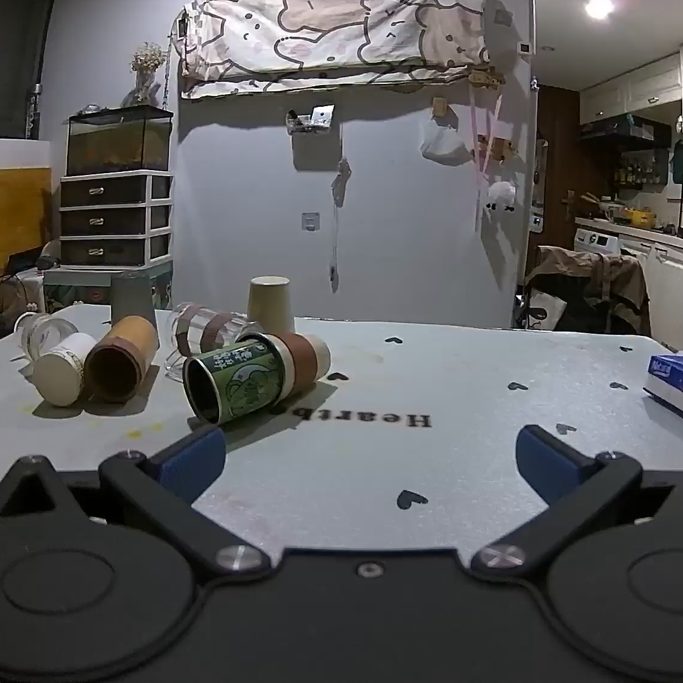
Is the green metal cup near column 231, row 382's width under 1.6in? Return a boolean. false
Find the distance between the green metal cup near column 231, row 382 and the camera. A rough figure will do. 16in
